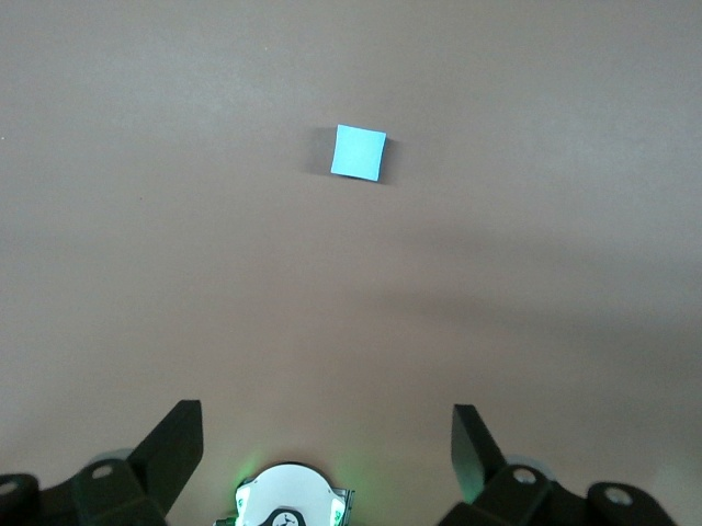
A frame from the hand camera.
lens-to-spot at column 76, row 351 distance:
26 inches
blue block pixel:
column 358, row 153
